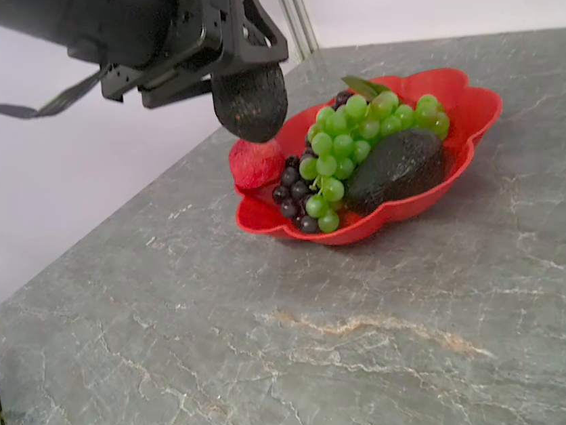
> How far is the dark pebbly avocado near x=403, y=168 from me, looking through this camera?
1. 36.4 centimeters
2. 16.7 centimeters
1
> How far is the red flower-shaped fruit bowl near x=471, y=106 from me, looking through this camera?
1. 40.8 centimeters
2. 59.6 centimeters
1
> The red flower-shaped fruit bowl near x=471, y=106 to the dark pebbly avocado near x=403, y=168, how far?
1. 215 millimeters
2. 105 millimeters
2
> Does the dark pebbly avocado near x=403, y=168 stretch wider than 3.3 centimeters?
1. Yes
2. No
1
